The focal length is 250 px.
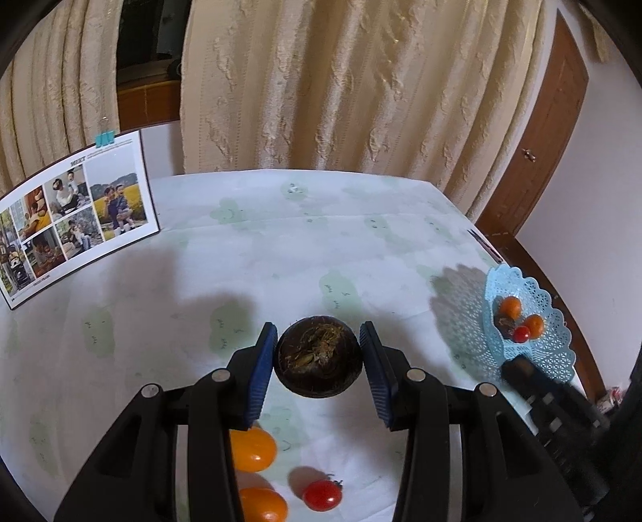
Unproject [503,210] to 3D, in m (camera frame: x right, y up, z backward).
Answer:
(1.384, 0.405, -1.441)

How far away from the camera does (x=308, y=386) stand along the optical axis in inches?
4.04

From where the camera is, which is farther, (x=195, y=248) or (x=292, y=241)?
(x=292, y=241)

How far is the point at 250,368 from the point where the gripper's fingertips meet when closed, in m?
0.055

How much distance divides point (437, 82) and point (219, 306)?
0.829 m

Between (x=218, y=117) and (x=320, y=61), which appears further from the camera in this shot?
(x=218, y=117)

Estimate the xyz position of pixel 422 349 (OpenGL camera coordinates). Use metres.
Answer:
(0.114, -0.093, -0.243)

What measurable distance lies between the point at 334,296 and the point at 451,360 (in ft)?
0.514

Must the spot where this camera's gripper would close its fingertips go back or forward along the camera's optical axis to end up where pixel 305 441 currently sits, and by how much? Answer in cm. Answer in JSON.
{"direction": "forward", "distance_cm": 3.2}

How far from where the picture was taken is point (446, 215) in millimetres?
472

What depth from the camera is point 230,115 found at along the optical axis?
1.595ft

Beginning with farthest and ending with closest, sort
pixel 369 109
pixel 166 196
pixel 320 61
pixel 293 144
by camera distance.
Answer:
pixel 293 144 → pixel 369 109 → pixel 320 61 → pixel 166 196

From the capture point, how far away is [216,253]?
0.921 ft

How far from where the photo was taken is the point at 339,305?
0.870 ft

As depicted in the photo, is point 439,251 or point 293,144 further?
point 293,144

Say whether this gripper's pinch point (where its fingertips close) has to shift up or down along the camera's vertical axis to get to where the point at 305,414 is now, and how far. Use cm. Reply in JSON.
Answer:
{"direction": "down", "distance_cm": 9.1}

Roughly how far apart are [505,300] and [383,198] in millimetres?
289

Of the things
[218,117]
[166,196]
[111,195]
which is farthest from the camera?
[218,117]

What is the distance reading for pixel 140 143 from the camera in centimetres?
21.6

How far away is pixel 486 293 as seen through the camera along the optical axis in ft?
0.823

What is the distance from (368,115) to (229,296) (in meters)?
0.591

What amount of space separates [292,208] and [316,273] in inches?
5.08

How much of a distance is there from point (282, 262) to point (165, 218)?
19.0 centimetres

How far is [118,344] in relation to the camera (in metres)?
0.174

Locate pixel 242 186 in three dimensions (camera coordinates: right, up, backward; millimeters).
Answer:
(-124, 126, -371)

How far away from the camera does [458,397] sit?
0.223 ft

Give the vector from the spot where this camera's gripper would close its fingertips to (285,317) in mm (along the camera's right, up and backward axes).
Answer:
(-33, -18, -113)
